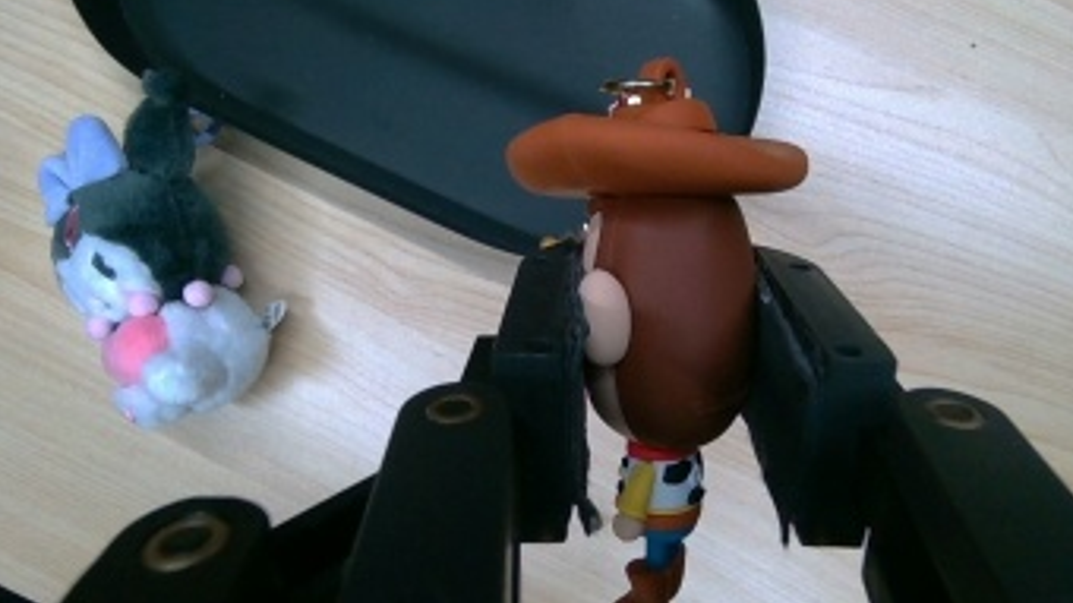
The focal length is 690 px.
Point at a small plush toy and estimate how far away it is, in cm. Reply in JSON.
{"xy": [146, 269], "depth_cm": 24.7}
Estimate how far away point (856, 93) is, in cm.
28.5
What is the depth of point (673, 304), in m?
0.090
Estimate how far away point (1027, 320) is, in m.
0.280
